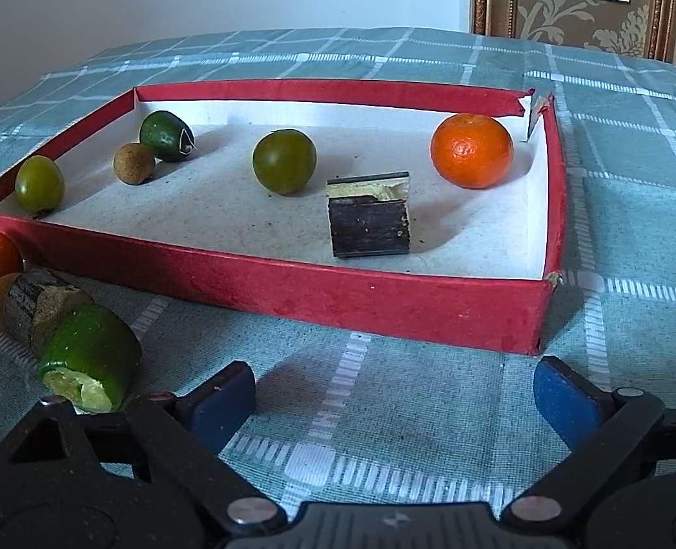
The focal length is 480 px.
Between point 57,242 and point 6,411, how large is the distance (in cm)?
8.4

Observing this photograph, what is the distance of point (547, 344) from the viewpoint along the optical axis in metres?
0.166

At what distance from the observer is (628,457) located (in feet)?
0.209

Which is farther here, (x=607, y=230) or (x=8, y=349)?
(x=607, y=230)

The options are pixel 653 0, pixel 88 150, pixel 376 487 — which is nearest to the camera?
pixel 376 487

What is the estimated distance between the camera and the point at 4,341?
188 mm

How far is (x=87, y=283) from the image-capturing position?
0.215 m

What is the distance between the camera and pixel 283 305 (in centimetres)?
17.9

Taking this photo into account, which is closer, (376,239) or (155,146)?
(376,239)

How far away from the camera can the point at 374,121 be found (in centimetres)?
31.2

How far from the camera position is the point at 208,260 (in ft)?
0.567

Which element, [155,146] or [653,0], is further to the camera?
[653,0]

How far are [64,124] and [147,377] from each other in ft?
1.237

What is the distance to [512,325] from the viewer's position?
0.504ft

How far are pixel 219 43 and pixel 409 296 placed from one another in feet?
1.968

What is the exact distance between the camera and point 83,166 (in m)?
0.316

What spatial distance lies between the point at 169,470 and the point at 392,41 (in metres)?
0.566

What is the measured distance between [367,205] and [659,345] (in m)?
0.131

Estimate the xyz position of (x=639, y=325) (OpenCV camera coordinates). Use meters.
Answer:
(0.121, 0.022, 0.167)

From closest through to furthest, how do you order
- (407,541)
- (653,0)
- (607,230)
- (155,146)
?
(407,541), (607,230), (155,146), (653,0)

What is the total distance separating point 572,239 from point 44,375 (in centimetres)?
23.3

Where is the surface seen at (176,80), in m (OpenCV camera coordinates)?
(-0.183, -0.210, 0.483)

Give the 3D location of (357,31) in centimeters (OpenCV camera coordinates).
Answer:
(1.9, -32.0, 58.4)
